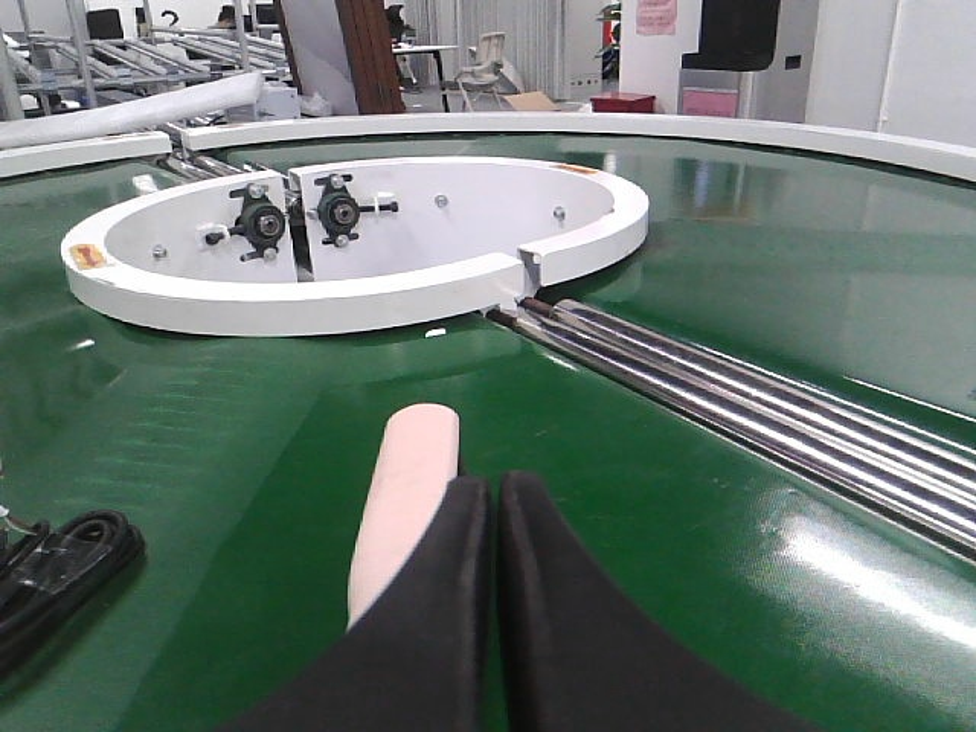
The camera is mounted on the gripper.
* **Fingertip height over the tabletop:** 17 cm
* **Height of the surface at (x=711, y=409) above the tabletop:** 0 cm
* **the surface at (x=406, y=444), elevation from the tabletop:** 6 cm
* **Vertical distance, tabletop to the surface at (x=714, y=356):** 0 cm
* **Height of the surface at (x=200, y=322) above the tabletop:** 2 cm
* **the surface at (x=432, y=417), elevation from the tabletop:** 6 cm
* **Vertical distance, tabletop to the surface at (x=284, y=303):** 4 cm
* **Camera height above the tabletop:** 25 cm
